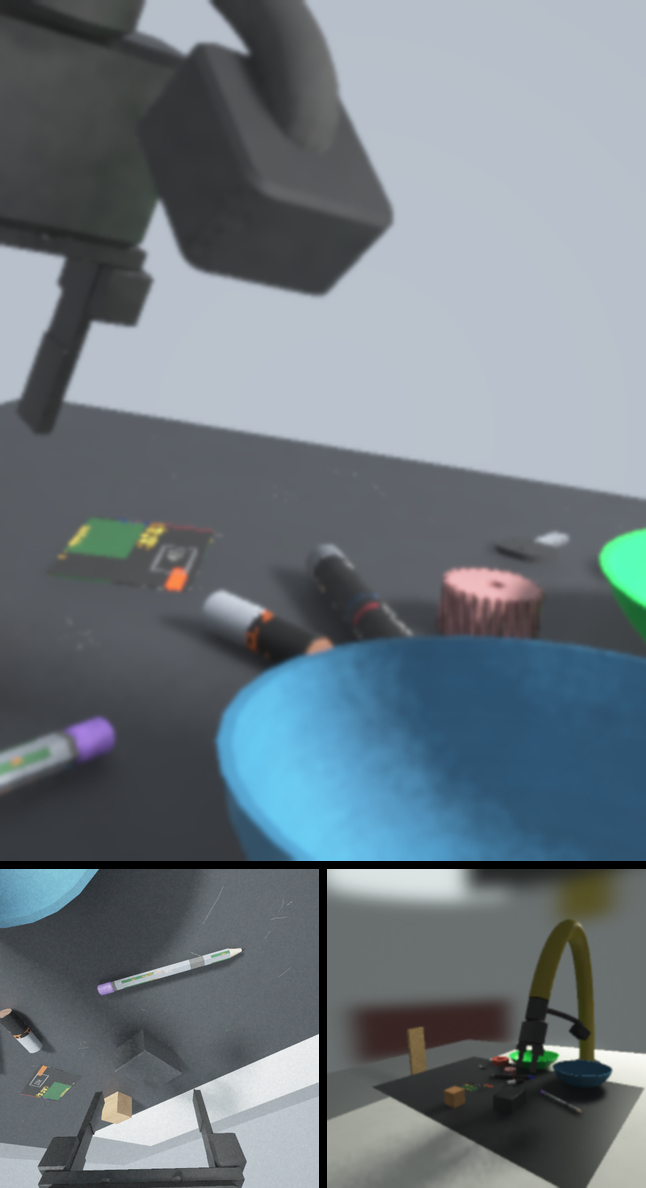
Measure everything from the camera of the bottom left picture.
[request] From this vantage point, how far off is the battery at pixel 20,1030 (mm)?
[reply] 164 mm
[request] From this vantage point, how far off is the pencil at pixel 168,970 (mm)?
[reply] 147 mm
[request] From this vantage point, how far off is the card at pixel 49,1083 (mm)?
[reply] 247 mm
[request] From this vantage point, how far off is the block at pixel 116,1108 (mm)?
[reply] 269 mm
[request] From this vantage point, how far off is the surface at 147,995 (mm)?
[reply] 171 mm
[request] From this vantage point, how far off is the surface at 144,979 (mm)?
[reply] 149 mm
